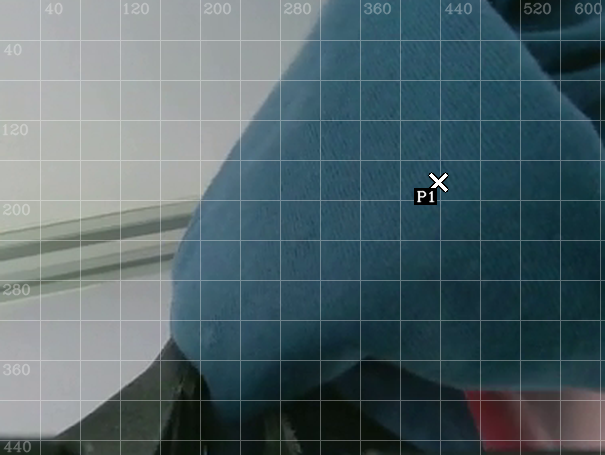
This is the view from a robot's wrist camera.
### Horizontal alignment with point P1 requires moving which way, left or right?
right

